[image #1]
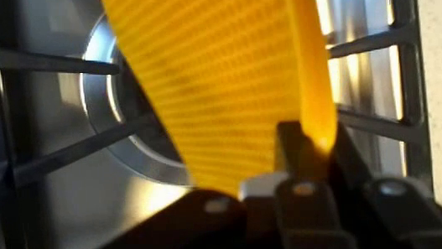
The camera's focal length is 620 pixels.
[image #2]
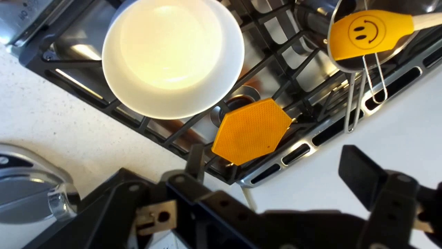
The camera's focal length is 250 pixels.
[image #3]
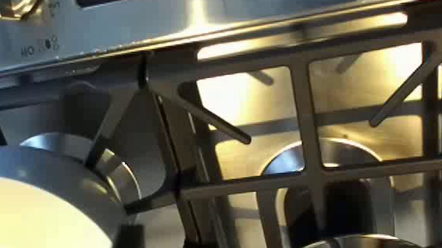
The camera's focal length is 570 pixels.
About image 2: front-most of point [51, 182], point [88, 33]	Point [88, 33].
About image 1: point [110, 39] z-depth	41.9 cm.
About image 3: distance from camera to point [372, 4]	37.2 cm.
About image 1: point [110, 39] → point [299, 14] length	27.6 cm.
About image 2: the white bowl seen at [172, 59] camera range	37.8 cm.
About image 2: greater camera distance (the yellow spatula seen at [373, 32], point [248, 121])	Point [248, 121].
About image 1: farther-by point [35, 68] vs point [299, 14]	20.0 cm.
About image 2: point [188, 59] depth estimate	38.6 cm.
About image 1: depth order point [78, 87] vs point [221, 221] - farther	Point [78, 87].
